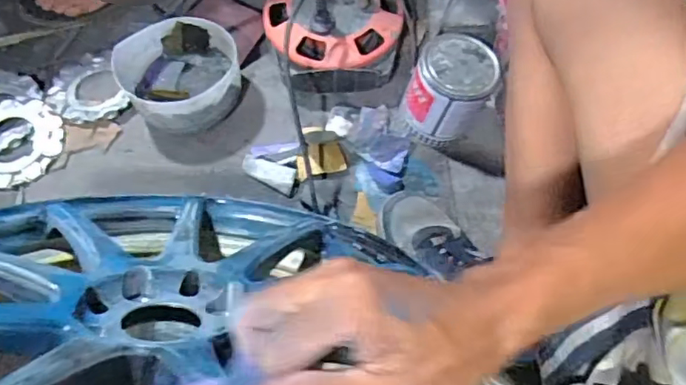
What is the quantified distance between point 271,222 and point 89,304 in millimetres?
223

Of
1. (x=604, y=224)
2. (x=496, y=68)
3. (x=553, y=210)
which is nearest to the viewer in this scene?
(x=604, y=224)

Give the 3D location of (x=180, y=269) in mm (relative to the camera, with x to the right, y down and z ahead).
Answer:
(-140, 64, 500)

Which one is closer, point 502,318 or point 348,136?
point 502,318

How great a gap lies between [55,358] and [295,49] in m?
0.560

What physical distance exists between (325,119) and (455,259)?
276 millimetres

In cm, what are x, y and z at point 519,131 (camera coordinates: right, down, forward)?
(17.5, -6.2, 57.3)

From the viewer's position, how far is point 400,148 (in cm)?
80.1

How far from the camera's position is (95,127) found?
2.611 feet

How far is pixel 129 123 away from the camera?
814 millimetres

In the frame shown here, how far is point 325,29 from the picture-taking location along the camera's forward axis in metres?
0.774

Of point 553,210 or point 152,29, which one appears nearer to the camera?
point 553,210

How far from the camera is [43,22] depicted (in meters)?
0.853

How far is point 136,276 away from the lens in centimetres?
48.7

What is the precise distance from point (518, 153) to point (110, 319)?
39.9 cm

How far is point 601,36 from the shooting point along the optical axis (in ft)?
1.625

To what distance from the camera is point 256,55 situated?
85.0cm

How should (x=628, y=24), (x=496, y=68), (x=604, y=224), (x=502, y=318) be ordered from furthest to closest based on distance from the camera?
(x=496, y=68) > (x=628, y=24) > (x=604, y=224) > (x=502, y=318)

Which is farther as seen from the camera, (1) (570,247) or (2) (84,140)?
(2) (84,140)

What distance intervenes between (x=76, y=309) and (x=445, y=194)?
0.504m

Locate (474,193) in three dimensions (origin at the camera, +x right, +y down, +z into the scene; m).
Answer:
(0.179, -0.002, 0.799)

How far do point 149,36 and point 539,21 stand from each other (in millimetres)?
527

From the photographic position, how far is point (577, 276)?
12.45 inches
